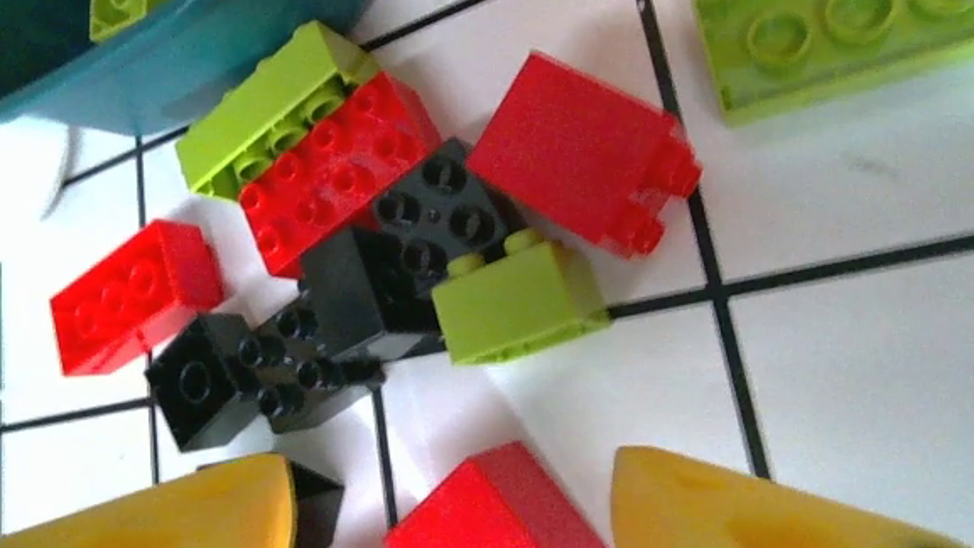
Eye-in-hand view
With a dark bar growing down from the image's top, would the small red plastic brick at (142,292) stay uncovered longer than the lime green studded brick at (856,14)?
yes
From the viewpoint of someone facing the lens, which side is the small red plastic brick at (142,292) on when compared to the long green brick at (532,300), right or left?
right
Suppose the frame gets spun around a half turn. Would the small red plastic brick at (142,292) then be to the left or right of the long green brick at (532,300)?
right
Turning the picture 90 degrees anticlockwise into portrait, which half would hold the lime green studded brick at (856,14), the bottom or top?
top
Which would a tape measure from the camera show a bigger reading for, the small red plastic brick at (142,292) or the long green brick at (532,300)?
the small red plastic brick
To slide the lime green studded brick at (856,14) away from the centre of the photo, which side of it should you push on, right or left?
left
